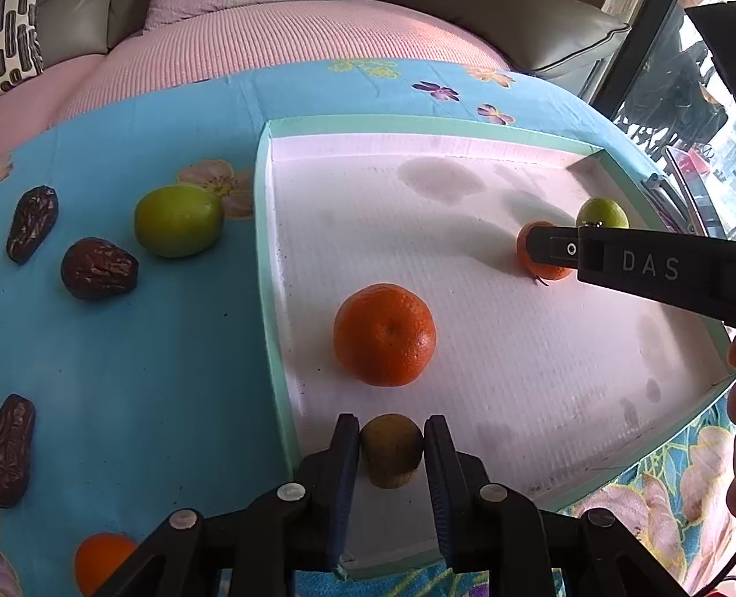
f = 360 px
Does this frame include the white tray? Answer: Yes.
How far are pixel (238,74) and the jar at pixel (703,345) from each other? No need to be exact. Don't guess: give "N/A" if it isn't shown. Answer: N/A
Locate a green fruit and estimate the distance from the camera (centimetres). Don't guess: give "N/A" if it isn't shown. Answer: (178,221), 16cm
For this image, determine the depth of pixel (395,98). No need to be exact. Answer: 30cm.
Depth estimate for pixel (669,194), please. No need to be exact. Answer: 30cm.
